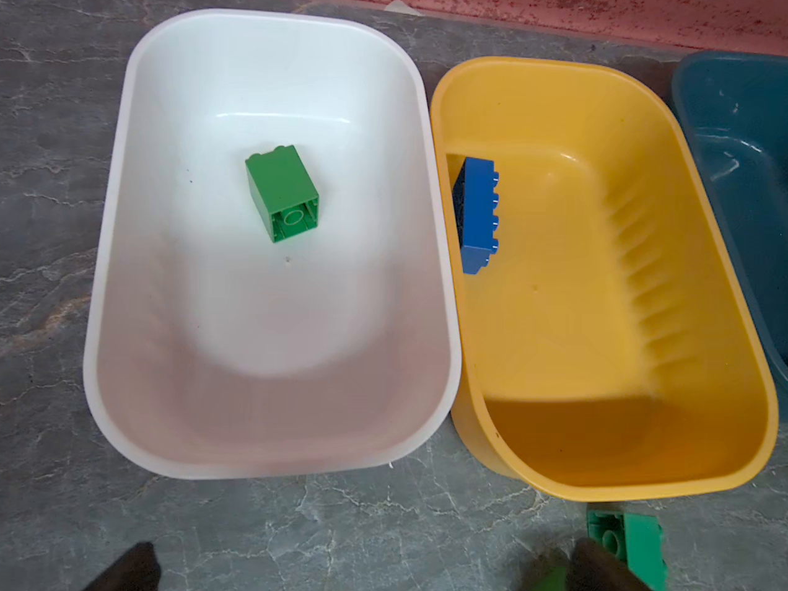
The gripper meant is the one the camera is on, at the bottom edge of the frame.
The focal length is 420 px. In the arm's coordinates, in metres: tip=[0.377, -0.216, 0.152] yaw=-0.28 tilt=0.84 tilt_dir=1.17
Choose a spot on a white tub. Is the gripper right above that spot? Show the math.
White tub: pixel (270, 358)
Going straight down, the gripper lands at: (324, 529)
Offset right in the image: about -0.034 m
Offset up in the image: about 0.087 m
Image right, in the arm's axes = (cos(yaw), sin(yaw)) = (cos(-0.28), sin(-0.28)) = (0.961, -0.276)
Image up, in the arm's axes = (-sin(yaw), cos(yaw)) = (0.276, 0.961)
Move = offset right * image right + offset up * image up = -0.034 * (0.961, -0.276) + 0.087 * (0.276, 0.961) = (-0.009, 0.093) m
New position = tip + move = (0.377, -0.216) + (-0.009, 0.093) = (0.368, -0.123) m
Distance to move = sqrt((-0.009)^2 + 0.093^2) = 0.093 m
Lined up (within 0.02 m)? 0.093 >= 0.02, so no
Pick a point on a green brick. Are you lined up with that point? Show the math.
Green brick: pixel (278, 178)
Going straight down, the gripper lands at: (324, 529)
Offset right in the image: about -0.033 m
Offset up in the image: about 0.181 m
Image right, in the arm's axes = (cos(yaw), sin(yaw)) = (cos(-0.28), sin(-0.28)) = (0.961, -0.276)
Image up, in the arm's axes = (-sin(yaw), cos(yaw)) = (0.276, 0.961)
Move = offset right * image right + offset up * image up = -0.033 * (0.961, -0.276) + 0.181 * (0.276, 0.961) = (0.018, 0.183) m
New position = tip + move = (0.377, -0.216) + (0.018, 0.183) = (0.395, -0.033) m
Distance to move = sqrt(0.018^2 + 0.183^2) = 0.184 m
Lined up (within 0.02 m)? 0.184 >= 0.02, so no
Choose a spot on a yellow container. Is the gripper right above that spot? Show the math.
Yellow container: pixel (617, 399)
Going straight down, the gripper lands at: (324, 529)
Offset right in the image: about 0.184 m
Offset up in the image: about 0.068 m
Image right, in the arm's axes = (cos(yaw), sin(yaw)) = (cos(-0.28), sin(-0.28)) = (0.961, -0.276)
Image up, in the arm's axes = (-sin(yaw), cos(yaw)) = (0.276, 0.961)
Move = offset right * image right + offset up * image up = 0.184 * (0.961, -0.276) + 0.068 * (0.276, 0.961) = (0.196, 0.015) m
New position = tip + move = (0.377, -0.216) + (0.196, 0.015) = (0.573, -0.201) m
Distance to move = sqrt(0.196^2 + 0.015^2) = 0.197 m
Lined up (within 0.02 m)? 0.197 >= 0.02, so no
